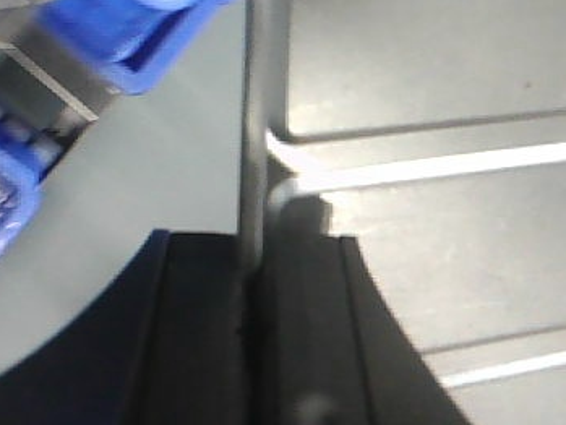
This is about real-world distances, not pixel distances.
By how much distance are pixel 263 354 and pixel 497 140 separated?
0.300 feet

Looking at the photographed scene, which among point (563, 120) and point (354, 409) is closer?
point (354, 409)

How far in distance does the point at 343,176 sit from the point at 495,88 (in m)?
0.037

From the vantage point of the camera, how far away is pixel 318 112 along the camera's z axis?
0.150 metres

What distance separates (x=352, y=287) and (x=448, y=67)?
0.073m

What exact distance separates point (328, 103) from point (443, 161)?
0.028 meters

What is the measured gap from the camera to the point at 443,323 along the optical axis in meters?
0.174

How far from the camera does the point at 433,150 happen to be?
0.531 ft

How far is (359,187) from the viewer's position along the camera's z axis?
0.156 meters

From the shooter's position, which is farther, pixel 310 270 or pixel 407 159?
pixel 407 159

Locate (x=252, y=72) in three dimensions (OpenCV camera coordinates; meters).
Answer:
(-0.005, -0.023, 0.131)

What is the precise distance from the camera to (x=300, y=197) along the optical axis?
0.142 meters

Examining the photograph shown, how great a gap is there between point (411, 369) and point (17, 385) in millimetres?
40

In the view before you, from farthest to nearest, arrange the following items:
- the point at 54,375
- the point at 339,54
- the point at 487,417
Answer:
the point at 487,417 → the point at 339,54 → the point at 54,375

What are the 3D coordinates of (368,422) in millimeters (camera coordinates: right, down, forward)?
(8, 20, 79)

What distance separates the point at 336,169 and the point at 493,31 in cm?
4.2

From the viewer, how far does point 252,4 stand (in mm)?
126

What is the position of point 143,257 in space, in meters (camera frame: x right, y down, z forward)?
(-0.019, 0.006, 0.110)

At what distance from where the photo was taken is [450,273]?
0.171m

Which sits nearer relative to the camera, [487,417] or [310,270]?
[310,270]

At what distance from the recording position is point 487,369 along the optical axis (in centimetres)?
18.2

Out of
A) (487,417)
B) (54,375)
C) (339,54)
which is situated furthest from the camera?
(487,417)

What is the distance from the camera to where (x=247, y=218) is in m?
0.116
